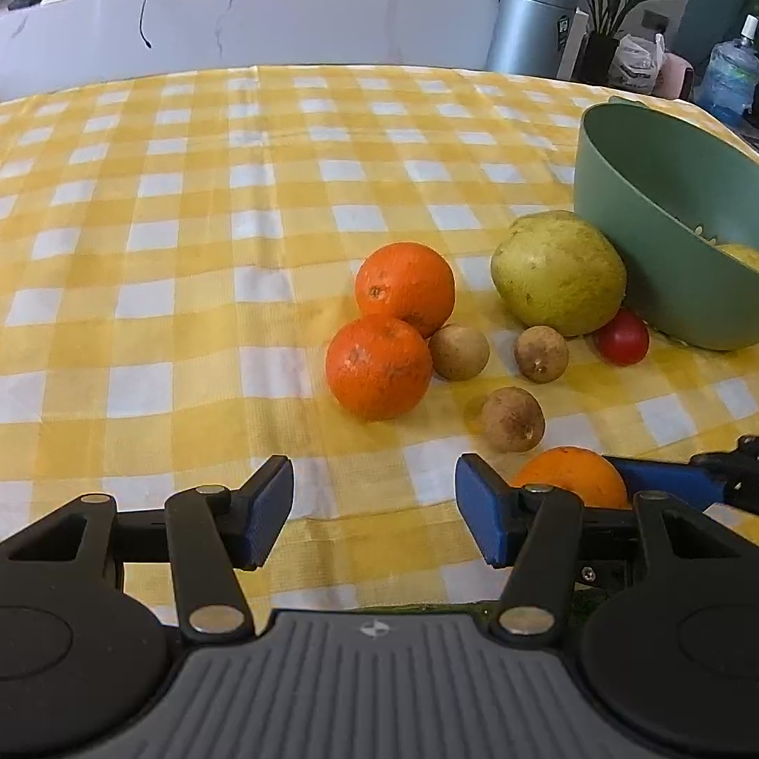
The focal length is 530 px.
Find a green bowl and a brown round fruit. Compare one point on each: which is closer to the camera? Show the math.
Green bowl: at (652, 176), depth ≈ 35.8 cm
Brown round fruit: at (542, 349), depth ≈ 23.9 cm
Depths: 23.9 < 35.8
Closer to the camera: brown round fruit
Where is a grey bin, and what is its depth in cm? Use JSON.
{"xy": [534, 10], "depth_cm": 136.0}
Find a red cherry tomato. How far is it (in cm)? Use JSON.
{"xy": [624, 339], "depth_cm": 25.5}
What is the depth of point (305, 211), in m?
0.320
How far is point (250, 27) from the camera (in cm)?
141.3
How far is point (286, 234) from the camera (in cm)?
30.3
